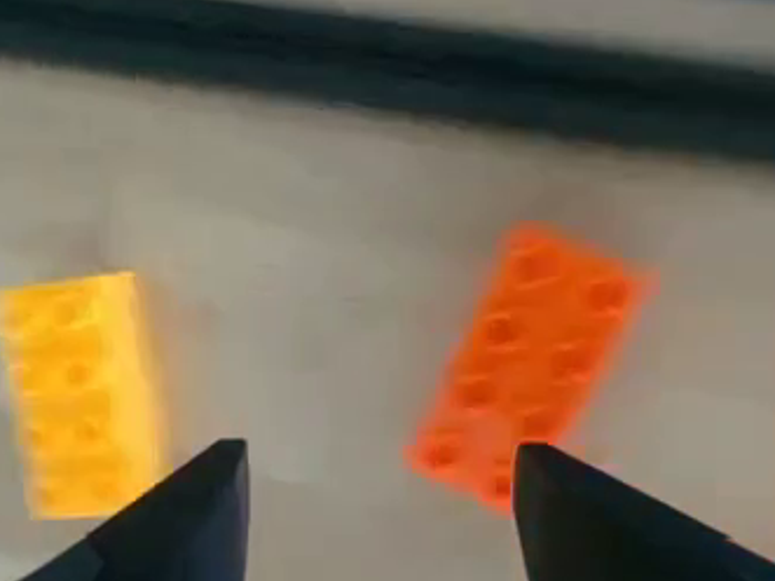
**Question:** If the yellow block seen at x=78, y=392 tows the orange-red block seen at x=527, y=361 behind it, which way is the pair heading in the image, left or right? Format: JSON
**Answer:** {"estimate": "left"}

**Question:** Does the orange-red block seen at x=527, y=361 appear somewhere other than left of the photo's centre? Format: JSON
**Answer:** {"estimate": "yes"}

